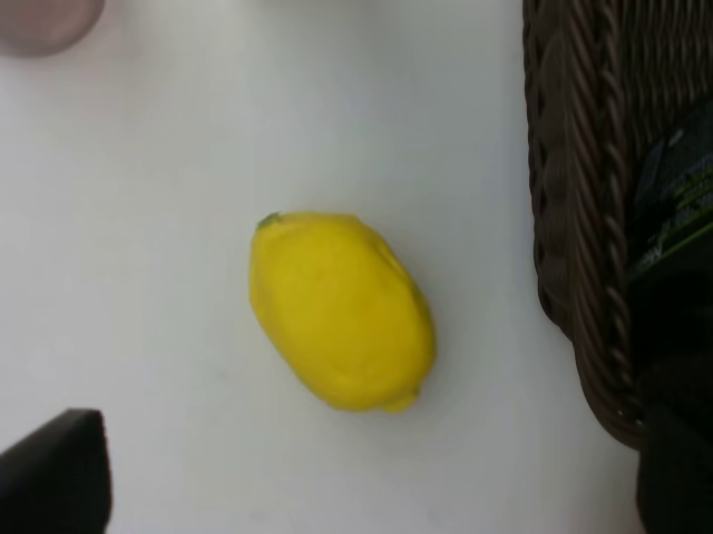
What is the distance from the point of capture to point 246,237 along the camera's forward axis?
10.99 inches

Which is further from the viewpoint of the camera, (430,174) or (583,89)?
(430,174)

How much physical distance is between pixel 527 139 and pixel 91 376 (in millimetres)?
207

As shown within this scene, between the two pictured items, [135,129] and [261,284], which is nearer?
[261,284]

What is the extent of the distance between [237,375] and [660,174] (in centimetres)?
17.9

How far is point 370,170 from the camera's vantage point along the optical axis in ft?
0.928

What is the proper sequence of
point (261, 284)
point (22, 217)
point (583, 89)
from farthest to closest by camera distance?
point (22, 217), point (261, 284), point (583, 89)

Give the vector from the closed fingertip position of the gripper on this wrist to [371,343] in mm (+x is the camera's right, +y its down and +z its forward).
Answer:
(1, -7, 105)

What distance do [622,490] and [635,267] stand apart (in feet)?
0.450

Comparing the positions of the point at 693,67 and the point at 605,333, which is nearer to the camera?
the point at 605,333

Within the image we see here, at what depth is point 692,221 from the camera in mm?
197

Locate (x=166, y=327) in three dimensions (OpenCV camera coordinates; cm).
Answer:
(-7.8, 2.3, 27.8)

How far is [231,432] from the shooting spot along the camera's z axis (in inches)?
11.13

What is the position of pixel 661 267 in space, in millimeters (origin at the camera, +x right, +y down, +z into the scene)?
(90, -1, 199)

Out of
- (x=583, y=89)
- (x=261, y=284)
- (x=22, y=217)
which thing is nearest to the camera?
(x=583, y=89)

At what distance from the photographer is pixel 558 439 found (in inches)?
11.70

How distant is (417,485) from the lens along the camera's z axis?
292 mm

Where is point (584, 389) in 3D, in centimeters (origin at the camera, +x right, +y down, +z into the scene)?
(6.7, 3.4, 19.7)

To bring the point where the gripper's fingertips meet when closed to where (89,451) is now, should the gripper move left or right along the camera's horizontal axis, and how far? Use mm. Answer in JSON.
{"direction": "left", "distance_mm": 48}

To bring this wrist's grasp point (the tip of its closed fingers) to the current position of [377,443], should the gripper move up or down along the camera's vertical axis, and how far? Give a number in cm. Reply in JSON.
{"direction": "down", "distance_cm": 4.3}

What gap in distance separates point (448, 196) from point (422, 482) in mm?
124

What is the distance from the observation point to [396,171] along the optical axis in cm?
28.4

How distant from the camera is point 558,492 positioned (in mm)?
299

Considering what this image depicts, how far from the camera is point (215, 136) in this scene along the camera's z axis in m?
0.276

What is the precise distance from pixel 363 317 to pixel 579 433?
134 mm

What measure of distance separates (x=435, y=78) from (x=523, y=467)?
0.173m

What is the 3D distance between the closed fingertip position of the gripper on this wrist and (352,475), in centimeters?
17.9
